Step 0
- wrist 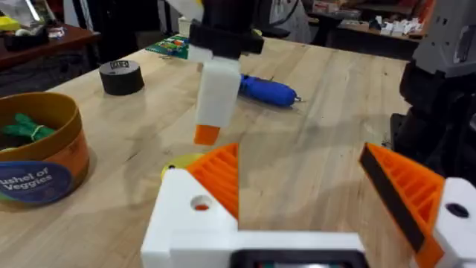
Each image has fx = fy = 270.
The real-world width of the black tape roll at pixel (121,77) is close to 8.2 centimeters.
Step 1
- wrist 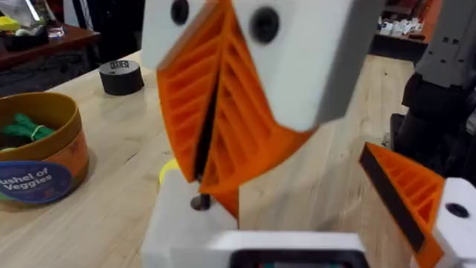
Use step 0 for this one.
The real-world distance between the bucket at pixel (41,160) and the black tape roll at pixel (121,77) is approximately 30.7 centimeters.
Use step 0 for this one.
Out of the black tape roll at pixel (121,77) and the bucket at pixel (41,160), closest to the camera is the bucket.
